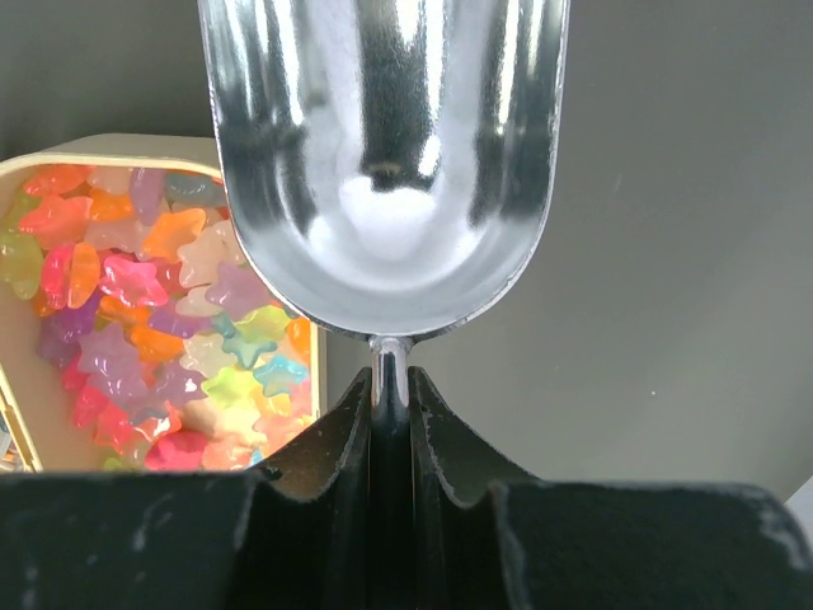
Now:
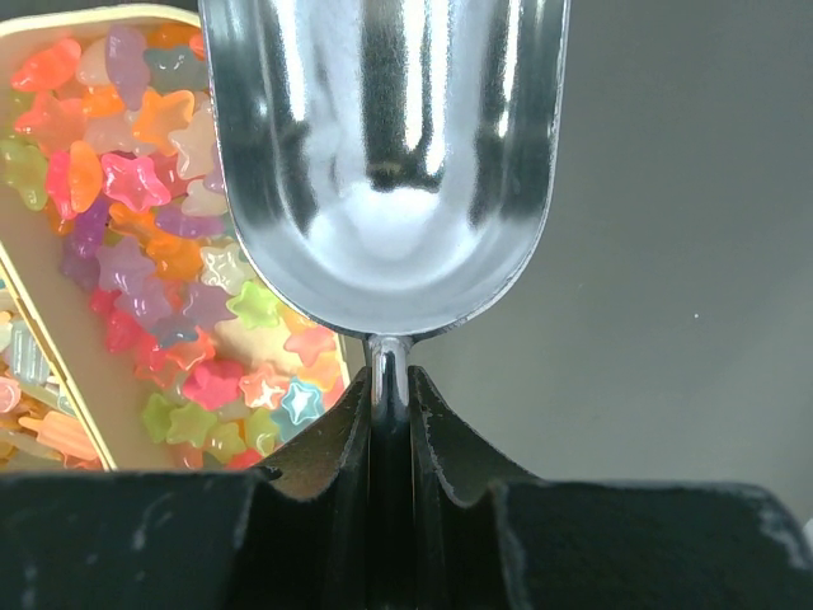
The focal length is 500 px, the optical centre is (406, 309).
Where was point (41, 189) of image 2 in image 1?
[35, 282]
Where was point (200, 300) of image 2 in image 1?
[175, 381]
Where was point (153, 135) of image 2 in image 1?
[162, 249]
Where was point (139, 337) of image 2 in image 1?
[107, 412]
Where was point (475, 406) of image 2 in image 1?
hidden
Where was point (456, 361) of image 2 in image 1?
hidden
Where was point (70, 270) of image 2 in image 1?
[47, 350]
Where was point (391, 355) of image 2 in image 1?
moved
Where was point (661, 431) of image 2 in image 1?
hidden
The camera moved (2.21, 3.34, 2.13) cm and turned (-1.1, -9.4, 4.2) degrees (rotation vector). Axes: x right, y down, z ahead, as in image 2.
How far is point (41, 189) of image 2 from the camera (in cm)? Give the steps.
In image 1: (35, 282)
Lens distortion: small
Corrected for the turn = (35, 282) rotated by (1.1, 9.4, -4.2) degrees = (148, 297)
Shift in y = 297 - 189 = 108 px
Pixels from centre = 297 - 309 = -12 px
Depth = (focal length * move down - pixels from centre * move ahead) / shift = (500 * 3.34 - (-12) * 2.13) / 108 = (1670 - (-25.56)) / 108 = 1695.56 / 108 = 15.7 cm
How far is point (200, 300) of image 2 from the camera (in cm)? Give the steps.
In image 1: (175, 381)
Lens distortion: small
Corrected for the turn = (175, 381) rotated by (1.1, 9.4, -4.2) degrees = (274, 380)
Shift in y = 380 - 300 = 80 px
Pixels from centre = 380 - 309 = 71 px
Depth = (focal length * move down - pixels from centre * move ahead) / shift = (500 * 3.34 - 71 * 2.13) / 80 = (1670 - 151.23) / 80 = 1518.77 / 80 = 19.0 cm
